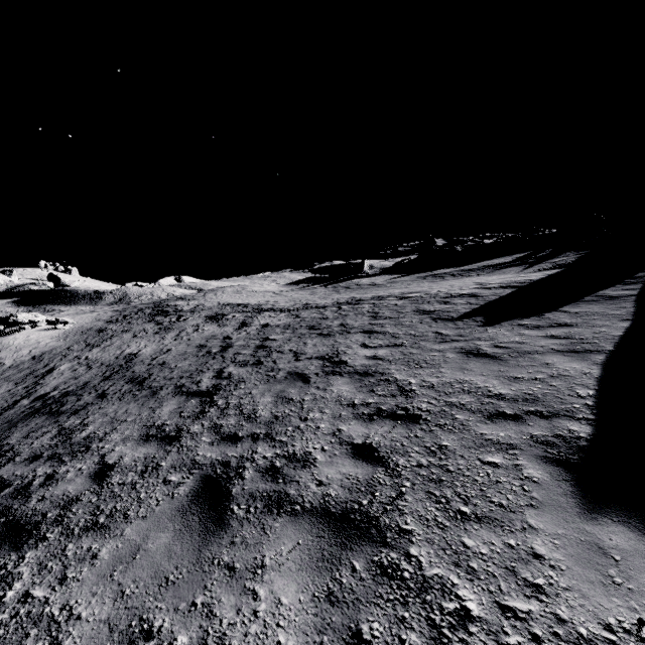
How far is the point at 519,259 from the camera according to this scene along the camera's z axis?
29.8 meters

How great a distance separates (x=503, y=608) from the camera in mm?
2178

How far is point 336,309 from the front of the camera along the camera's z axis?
18562mm

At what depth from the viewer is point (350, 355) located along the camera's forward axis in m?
8.73

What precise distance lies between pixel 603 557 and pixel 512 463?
3.82ft

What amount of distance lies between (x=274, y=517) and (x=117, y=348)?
62.0ft

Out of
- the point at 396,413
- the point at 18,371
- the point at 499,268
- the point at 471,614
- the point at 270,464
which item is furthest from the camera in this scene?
the point at 499,268

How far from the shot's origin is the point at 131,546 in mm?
3355

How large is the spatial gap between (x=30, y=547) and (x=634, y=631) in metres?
5.49

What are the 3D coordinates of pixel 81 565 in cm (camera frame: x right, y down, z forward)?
(-242, 244, 323)

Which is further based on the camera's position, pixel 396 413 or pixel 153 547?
pixel 396 413

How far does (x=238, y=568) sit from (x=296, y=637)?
843mm

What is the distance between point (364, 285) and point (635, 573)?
34.7 metres

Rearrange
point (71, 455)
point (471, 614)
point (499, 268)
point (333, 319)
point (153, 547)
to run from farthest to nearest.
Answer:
point (499, 268) > point (333, 319) > point (71, 455) > point (153, 547) > point (471, 614)

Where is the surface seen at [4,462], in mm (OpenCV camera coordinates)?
(-6193, 2719, 6281)

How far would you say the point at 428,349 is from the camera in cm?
808

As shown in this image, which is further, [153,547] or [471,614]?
[153,547]

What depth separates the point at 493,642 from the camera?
1999 millimetres

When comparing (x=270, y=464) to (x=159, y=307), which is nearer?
(x=270, y=464)

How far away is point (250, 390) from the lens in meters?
7.46

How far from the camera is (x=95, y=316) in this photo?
31.4m

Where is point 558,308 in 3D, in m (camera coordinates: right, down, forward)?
(7.10, -0.41, 9.69)

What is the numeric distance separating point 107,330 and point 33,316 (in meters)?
8.38
